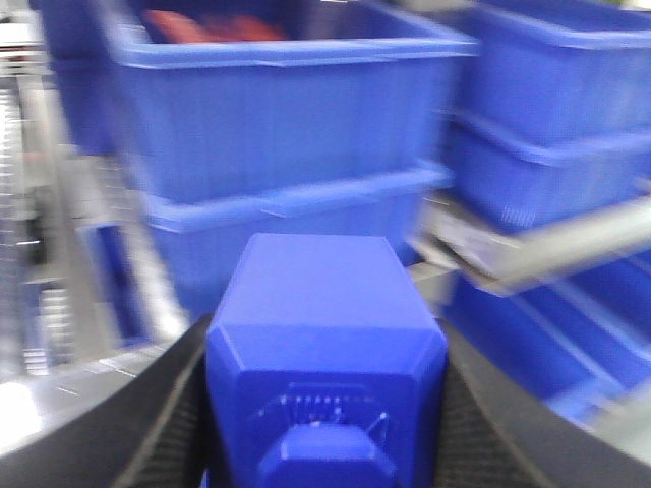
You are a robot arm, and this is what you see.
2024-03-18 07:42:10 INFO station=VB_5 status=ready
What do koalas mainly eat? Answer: Koalas mainly eat eucalyptus leaves.
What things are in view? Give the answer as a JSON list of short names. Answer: ["blue plastic bins", "metal rails", "shiny blue object with angled edges", "dark gripper parts", "red items in a bin"]
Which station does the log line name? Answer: VB_5
Work out how far pixel <561, 427> is from the metal rail at <529, 249>. Answer: 768 millimetres
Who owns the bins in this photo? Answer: Can't tell from the photo.
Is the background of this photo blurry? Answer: Yes, the background is blurry.
